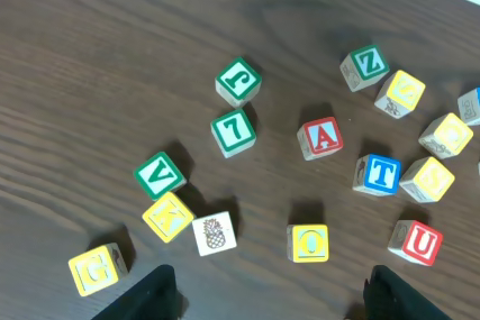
- If the gripper drifted off the pineapple-picture cube located at (215, 236) and ended up over the yellow-faced cube located at (307, 236), which way did it drift, left or right?
- Right.
- To set a cup at the far right of the pair in the image, next to which object should it go, the yellow-faced cube located at (307, 236) or the pineapple-picture cube located at (215, 236)?
- The yellow-faced cube.
- From the camera's view, is it false that the yellow cube located at (168, 217) is to the left of the gripper?
- No.
